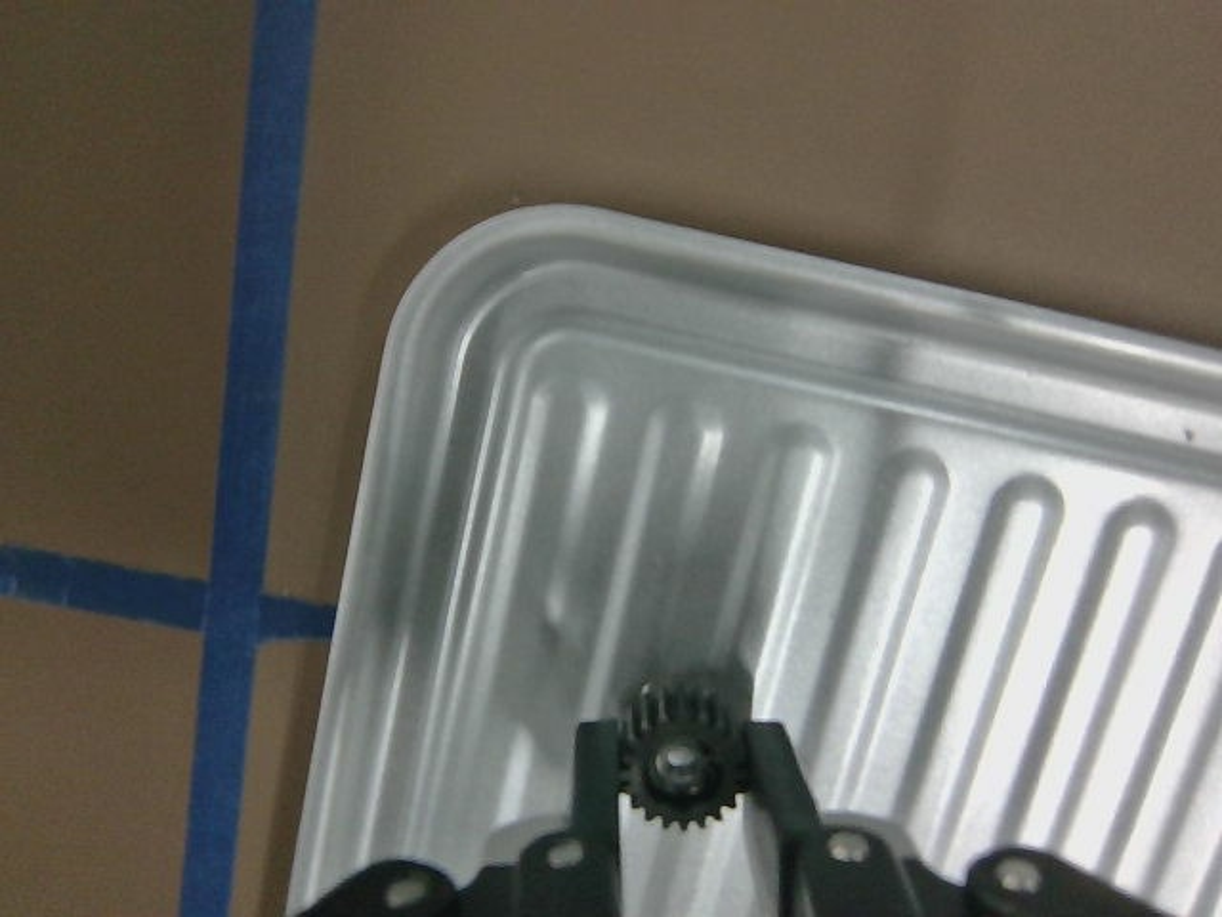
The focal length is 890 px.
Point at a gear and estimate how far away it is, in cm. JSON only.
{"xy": [680, 740], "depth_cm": 14.6}
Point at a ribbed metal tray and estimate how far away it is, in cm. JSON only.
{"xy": [669, 449], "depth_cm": 15.3}
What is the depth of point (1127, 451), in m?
0.15
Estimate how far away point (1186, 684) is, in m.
0.16
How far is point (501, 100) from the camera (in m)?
0.14
